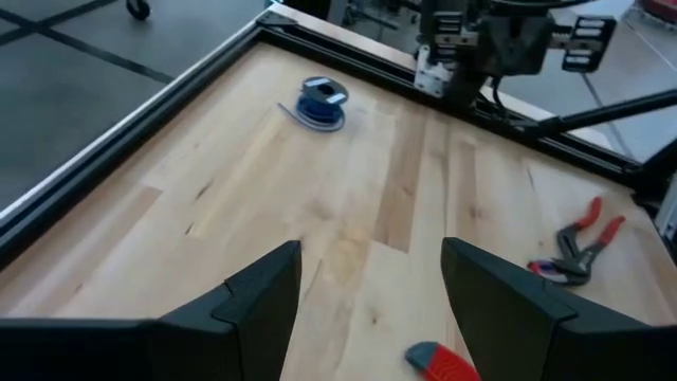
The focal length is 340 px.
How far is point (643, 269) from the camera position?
469mm

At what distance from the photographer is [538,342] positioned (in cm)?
6.2

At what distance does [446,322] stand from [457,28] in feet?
1.08

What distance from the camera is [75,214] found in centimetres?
30.8

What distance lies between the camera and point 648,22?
4.62 metres

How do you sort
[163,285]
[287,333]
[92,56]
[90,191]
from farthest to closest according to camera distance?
[92,56]
[90,191]
[163,285]
[287,333]

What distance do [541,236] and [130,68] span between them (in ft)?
6.22

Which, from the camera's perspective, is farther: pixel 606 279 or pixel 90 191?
pixel 606 279

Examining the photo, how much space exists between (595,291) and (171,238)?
1.596ft

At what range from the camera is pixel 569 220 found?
498 millimetres

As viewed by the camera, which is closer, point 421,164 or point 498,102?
point 421,164

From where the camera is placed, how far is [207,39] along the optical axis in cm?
201.5

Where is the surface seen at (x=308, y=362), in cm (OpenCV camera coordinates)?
(-2.6, 13.8, 27.8)

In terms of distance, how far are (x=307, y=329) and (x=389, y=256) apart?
12.1 cm

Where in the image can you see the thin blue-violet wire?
(315, 109)

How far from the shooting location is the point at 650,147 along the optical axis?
261.4cm

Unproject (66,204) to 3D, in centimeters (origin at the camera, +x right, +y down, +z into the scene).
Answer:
(-24.8, 1.0, 30.6)

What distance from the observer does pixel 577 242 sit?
46.4 centimetres
